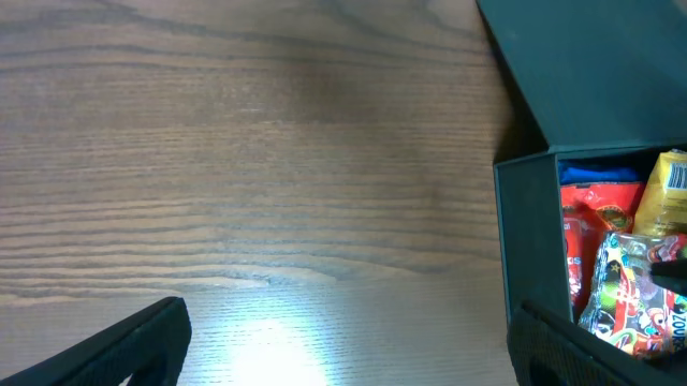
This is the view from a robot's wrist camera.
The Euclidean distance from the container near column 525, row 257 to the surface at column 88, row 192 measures 37.6 centimetres.
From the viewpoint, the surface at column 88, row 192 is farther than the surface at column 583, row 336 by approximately 22.3 centimetres.
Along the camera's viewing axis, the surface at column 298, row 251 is 31.0 centimetres out.
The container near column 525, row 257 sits 29.6 centimetres from the camera.
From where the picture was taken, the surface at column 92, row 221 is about 29.2 centimetres away.
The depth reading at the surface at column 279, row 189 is 31.0 centimetres.
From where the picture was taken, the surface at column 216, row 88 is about 30.7 centimetres away.
